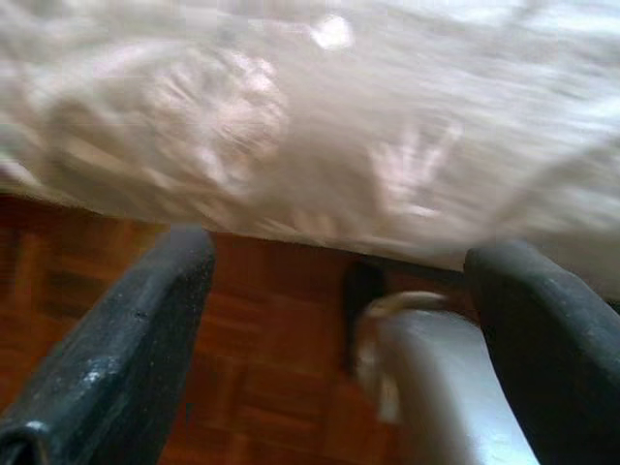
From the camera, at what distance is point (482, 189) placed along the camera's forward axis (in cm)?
24.6

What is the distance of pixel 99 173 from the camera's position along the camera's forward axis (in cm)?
27.8

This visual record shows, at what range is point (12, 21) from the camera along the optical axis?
0.777 feet

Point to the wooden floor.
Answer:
(272, 388)

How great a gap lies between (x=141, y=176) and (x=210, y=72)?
88mm

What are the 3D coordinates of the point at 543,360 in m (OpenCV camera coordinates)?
(0.042, 0.024, 0.071)

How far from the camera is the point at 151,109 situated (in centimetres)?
24.4

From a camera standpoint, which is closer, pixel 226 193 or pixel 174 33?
pixel 174 33

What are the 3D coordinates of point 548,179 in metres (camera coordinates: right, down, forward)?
(0.143, -0.032, 0.239)

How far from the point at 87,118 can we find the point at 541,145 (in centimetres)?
28.2

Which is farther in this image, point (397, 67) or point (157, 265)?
point (397, 67)

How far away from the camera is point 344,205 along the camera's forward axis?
0.27m

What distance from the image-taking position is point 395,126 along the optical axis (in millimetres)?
242

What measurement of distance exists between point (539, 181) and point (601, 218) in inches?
1.84

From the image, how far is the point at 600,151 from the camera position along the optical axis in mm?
234

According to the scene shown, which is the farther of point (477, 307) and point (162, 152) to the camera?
point (162, 152)

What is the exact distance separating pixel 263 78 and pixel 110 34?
0.10 meters

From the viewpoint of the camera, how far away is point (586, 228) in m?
0.25
